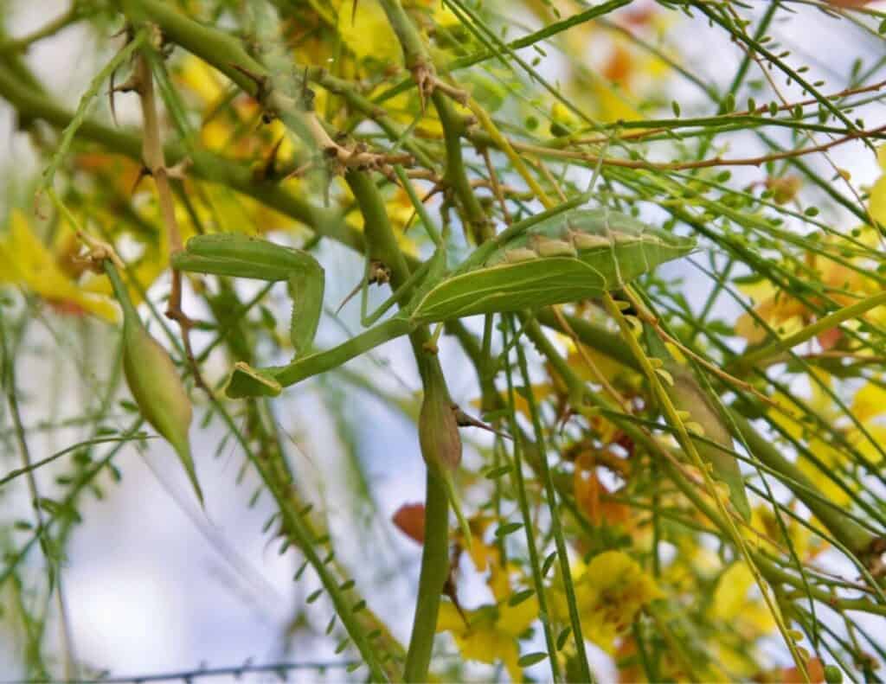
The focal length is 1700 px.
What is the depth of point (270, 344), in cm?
38.3
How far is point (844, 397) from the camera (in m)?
0.342
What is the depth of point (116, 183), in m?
0.398
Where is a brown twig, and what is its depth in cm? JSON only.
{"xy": [164, 202], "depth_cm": 25.5}
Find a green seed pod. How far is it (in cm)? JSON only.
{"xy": [154, 381], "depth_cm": 22.8}
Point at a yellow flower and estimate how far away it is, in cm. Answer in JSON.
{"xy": [607, 597], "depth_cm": 30.7}
